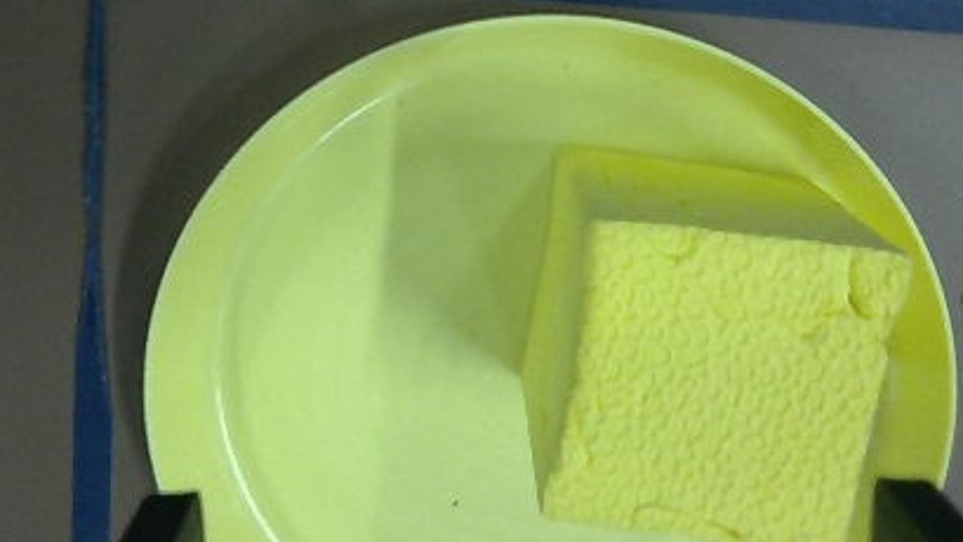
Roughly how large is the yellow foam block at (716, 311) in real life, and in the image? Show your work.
Real size ~ 8.0 cm
Edge pixels: (684, 530), (738, 171)
Size in the image = sqrt((738 - 684)**2 + (530 - 171)**2) = 363 px
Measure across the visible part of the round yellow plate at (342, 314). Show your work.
Real size ~ 18.9 cm
Edge pixels: (149, 348), (950, 348)
Size in the image = 950 - 149 = 801 px
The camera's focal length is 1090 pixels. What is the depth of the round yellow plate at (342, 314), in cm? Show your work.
Distance from the camera = focal length * real size / size in the image = 1090 * 18.9 / 801 = 25.7 cm
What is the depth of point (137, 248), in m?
0.269
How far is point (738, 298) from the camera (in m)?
0.208
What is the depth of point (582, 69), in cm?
25.1
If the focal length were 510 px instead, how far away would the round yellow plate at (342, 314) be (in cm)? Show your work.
Distance from the camera = focal length * real size / size in the image = 510 * 18.9 / 801 = 12.0 cm
